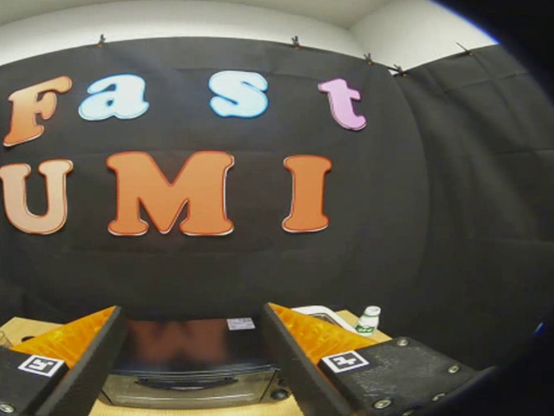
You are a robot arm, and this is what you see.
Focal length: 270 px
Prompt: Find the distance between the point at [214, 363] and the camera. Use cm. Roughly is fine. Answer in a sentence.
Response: It's roughly 36 centimeters from the lens.

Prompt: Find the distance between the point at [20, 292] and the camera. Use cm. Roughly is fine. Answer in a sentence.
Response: It's roughly 55 centimeters from the lens.

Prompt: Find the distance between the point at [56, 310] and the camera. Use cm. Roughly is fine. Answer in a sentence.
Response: It's roughly 59 centimeters from the lens.

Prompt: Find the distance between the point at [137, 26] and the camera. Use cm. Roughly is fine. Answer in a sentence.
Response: It's roughly 88 centimeters from the lens.

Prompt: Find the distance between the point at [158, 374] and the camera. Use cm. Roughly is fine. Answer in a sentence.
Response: It's roughly 30 centimeters from the lens.

